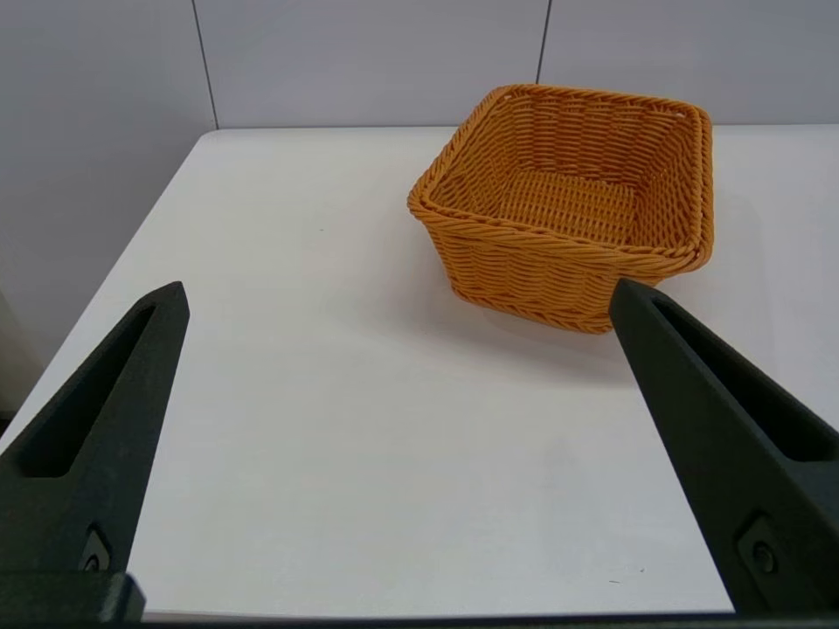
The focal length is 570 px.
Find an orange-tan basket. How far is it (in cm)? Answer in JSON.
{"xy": [567, 204], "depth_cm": 54.1}
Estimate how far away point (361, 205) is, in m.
0.560
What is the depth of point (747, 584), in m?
0.080
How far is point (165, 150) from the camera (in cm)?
73.2
